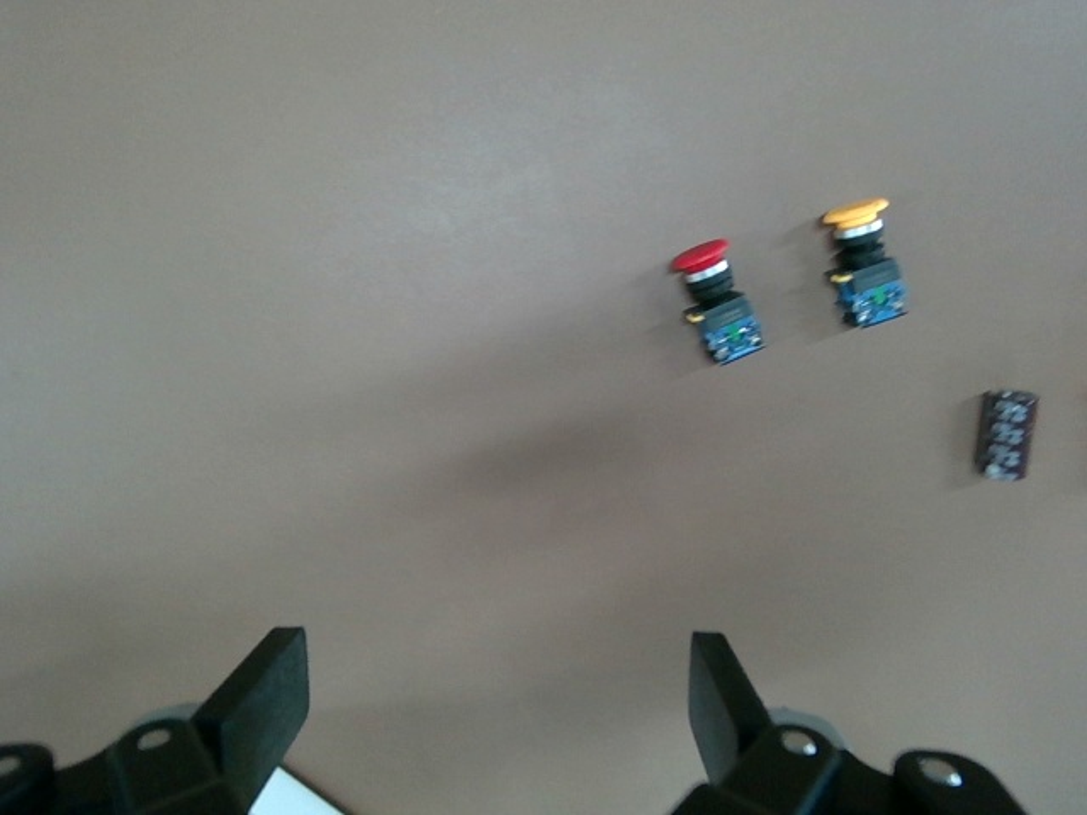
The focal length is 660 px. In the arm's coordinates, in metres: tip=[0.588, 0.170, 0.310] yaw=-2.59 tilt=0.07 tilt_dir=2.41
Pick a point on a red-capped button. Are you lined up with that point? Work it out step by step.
Red-capped button: at (707, 253)
Going straight down, the gripper lands at: (519, 414)
Gap right in the picture ≈ 0.123 m
Gap up in the picture ≈ 0.110 m
Picture right, in the arm's axes = (cos(yaw), sin(yaw)) = (cos(-2.59), sin(-2.59)) = (-0.852, -0.524)
Picture up, in the arm's axes = (-sin(yaw), cos(yaw)) = (0.524, -0.852)
Move = gap right × picture right + gap up × picture up = 0.123 × (-0.852, -0.524) + 0.110 × (0.524, -0.852) = (-0.047, -0.158) m
New position = tip + move = (0.588, 0.170) + (-0.047, -0.158) = (0.541, 0.012) m
Length of the move = √((-0.047)² + (-0.158)²) = 0.165 m
Lined up (within 0.02 m)? 0.165 ≥ 0.02, so no
